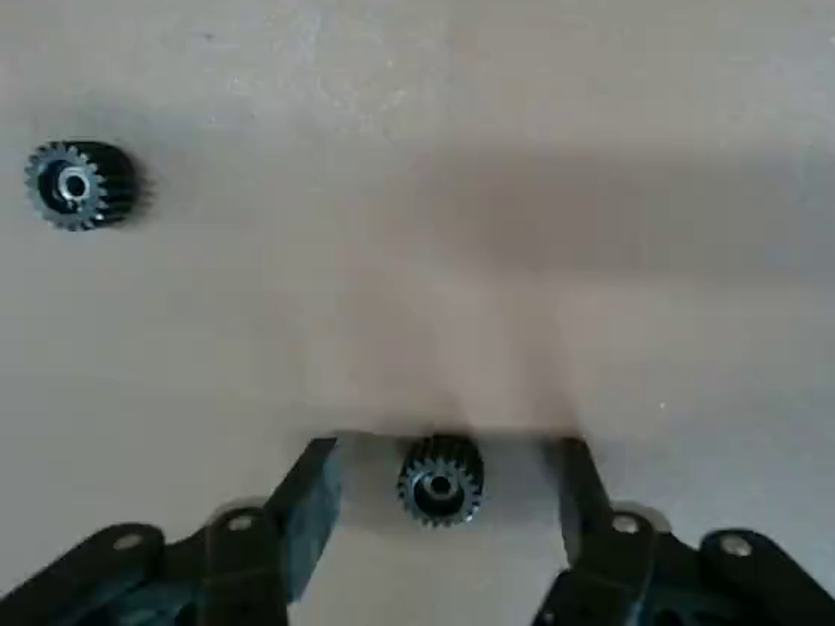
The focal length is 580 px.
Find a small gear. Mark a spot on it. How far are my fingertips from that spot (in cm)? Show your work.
Where the fingertips would meet: at (449, 463), depth ≈ 15.6 cm
Small gear: at (442, 469), depth ≈ 14.4 cm
Ahead = object depth − fingertip depth = 14.4 − 15.6 = -1.2 cm
Right of the fingertips ≈ -0.1 cm
Down from the fingertips ≈ -0.2 cm
Straight-line distance = √(ahead² + right² + down²) = √((-1.2)² + (-0.1)² + (-0.2)²) = 1.2 cm
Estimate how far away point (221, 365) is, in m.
0.155
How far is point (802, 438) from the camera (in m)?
0.146
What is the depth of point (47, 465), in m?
0.167
